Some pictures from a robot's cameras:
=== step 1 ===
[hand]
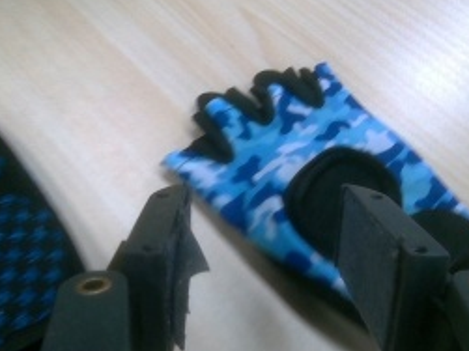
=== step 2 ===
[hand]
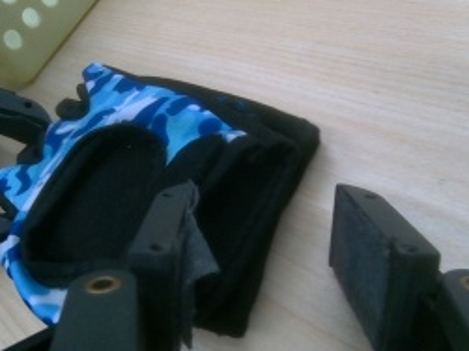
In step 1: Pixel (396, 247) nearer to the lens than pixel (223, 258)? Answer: yep
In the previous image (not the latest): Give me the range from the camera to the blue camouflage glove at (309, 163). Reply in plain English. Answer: About 15.7 centimetres.
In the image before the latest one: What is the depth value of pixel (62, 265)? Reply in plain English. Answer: It's about 12.3 centimetres away.
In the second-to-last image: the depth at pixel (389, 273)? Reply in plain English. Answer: About 7.5 centimetres from the camera.
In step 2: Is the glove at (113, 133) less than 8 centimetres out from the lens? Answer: nope
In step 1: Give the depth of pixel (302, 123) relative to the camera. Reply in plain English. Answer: Around 17.3 centimetres.
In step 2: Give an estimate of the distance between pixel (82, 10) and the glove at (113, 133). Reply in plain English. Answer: I get 14.5 centimetres.
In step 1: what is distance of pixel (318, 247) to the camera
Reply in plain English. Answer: I'd say 13.2 centimetres.
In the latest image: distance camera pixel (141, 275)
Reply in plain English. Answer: Somewhere near 6.8 centimetres.
